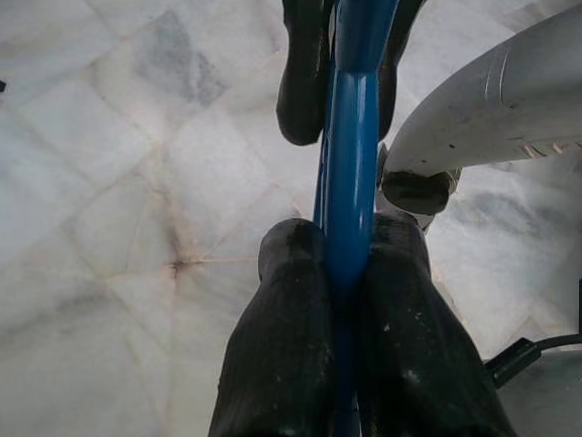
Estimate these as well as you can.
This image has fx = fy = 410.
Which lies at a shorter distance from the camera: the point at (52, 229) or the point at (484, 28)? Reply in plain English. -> Comparing the point at (52, 229) and the point at (484, 28), the smaller distance from the camera belongs to the point at (52, 229).
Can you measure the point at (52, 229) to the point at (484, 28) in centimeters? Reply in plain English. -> Going straight from the point at (52, 229) to the point at (484, 28) covers 107.6 centimetres.
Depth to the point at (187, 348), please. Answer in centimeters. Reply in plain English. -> The estimated depth of the point at (187, 348) from the camera is 75.6 centimetres.
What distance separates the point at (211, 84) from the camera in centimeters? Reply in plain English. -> The camera sees the point at (211, 84) at a depth of 89.4 centimetres.
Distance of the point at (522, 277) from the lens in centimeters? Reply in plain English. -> Measured from the camera, the point at (522, 277) is 83.4 centimetres away.
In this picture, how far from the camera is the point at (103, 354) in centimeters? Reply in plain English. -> The point at (103, 354) appears at a camera distance of 74.6 centimetres.
